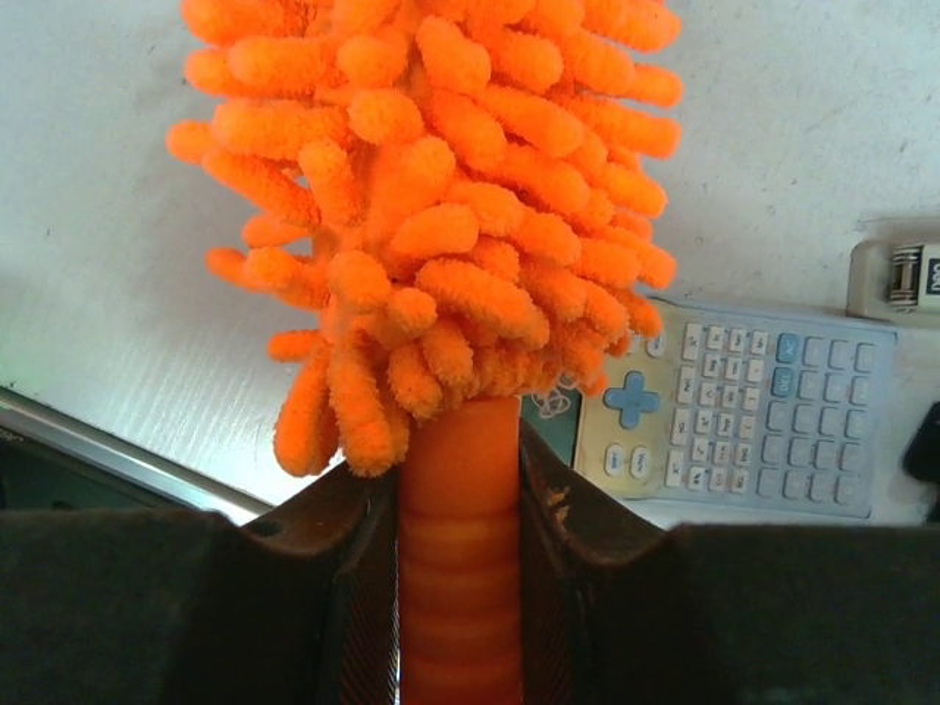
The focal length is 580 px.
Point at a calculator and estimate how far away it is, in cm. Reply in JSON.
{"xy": [749, 407], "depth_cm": 22.0}
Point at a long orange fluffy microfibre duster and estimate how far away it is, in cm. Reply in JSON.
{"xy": [451, 147], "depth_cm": 8.8}
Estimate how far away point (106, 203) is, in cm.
21.8
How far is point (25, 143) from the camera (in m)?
0.21
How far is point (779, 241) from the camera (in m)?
0.23
